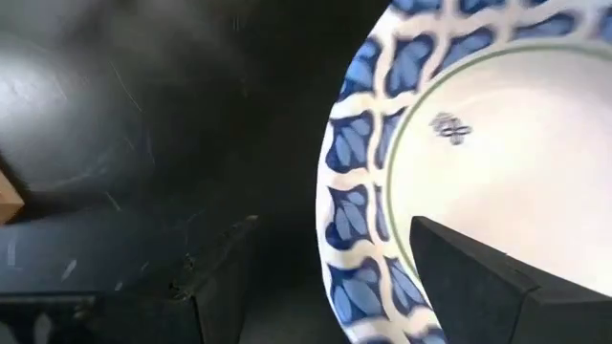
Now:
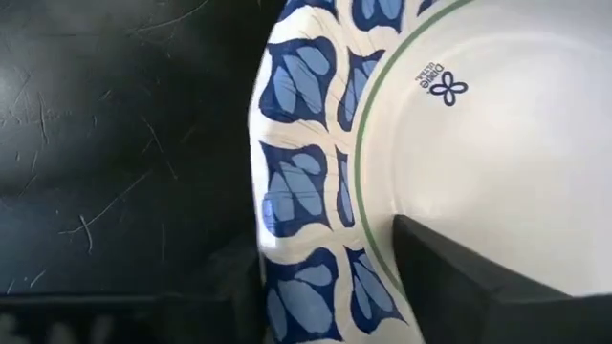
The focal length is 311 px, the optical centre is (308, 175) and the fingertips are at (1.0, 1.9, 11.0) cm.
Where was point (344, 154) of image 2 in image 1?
[379, 186]
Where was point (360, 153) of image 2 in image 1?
[390, 182]
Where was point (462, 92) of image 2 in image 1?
[466, 133]
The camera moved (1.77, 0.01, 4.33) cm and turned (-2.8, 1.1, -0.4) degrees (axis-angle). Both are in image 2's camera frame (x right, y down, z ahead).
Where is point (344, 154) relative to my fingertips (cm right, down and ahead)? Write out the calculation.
In image 1: (379, 186)
Lens distortion: small
Without the rotation = (379, 186) rotated by (2.8, -1.1, 0.4) degrees = (373, 171)
Shift in x = 373 - 344 = 29 px
Pixels from centre = 373 - 308 = 65 px
Depth = (focal length × move right - pixels from centre × move ahead) / shift = (311 × 1.77 - 65 × 4.33) / 29 = (550.47 - 281.45) / 29 = 269.02 / 29 = 9.3 cm
Right of the camera = (x - centre x) × depth / focal length = (344 - 308) × 9.3 / 311 = 1.1 cm
Down from the camera = (y - centre y) × depth / focal length = (154 - 175) × 9.3 / 311 = -0.6 cm
Offset = (right, down, depth) - fingertips = (1.1, -0.6, 9.3) - (1.0, 1.9, 11.0) = (0.1, -2.5, -1.7) cm
Between the fingers? no
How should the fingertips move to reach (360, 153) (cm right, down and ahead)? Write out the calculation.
In image 1: (390, 182)
Lens distortion: small
Without the rotation = (390, 182) rotated by (2.8, -1.1, 0.4) degrees = (384, 167)
Shift in x = 384 - 360 = 24 px
Pixels from centre = 384 - 308 = 76 px
Depth = (focal length × move right - pixels from centre × move ahead) / shift = (311 × 1.77 - 76 × 4.33) / 24 = (550.47 - 329.08) / 24 = 221.39 / 24 = 9.2 cm
Right of the camera = (x - centre x) × depth / focal length = (360 - 308) × 9.2 / 311 = 1.5 cm
Down from the camera = (y - centre y) × depth / focal length = (153 - 175) × 9.2 / 311 = -0.7 cm
Offset = (right, down, depth) - fingertips = (1.5, -0.7, 9.2) - (1.0, 1.9, 11.0) = (0.5, -2.6, -1.8) cm
Between the fingers? no
